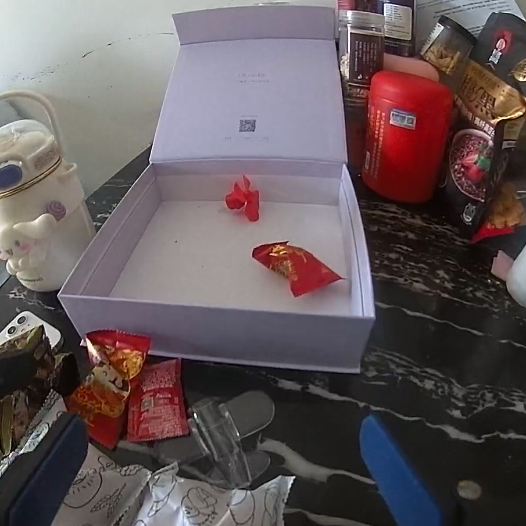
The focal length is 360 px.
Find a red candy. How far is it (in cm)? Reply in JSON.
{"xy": [294, 268], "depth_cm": 28.2}
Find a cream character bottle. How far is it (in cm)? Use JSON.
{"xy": [26, 202], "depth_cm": 25.7}
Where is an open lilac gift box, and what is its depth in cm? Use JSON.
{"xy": [215, 336], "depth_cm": 24.7}
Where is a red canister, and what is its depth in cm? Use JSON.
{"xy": [404, 136], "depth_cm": 32.8}
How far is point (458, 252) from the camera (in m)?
0.327
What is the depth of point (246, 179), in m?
0.376
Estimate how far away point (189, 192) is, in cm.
41.2
